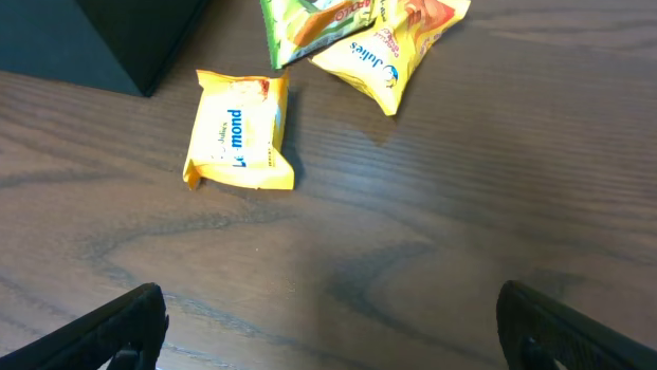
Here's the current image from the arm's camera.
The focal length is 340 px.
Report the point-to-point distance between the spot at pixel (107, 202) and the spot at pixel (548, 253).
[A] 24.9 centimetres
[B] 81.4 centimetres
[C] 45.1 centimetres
A
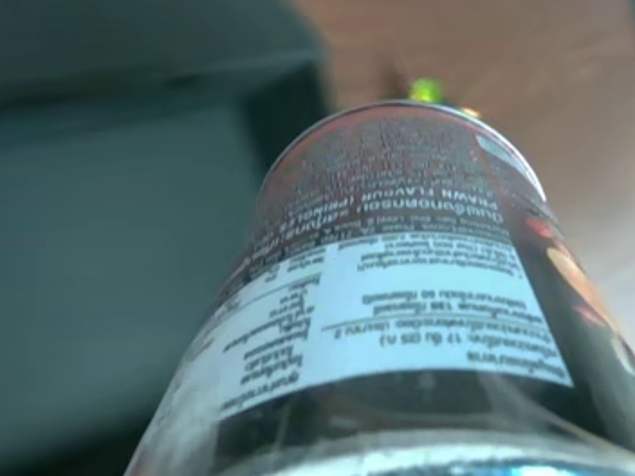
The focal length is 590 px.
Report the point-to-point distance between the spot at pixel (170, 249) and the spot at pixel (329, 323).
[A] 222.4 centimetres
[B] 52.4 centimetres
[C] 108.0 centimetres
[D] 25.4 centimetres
D
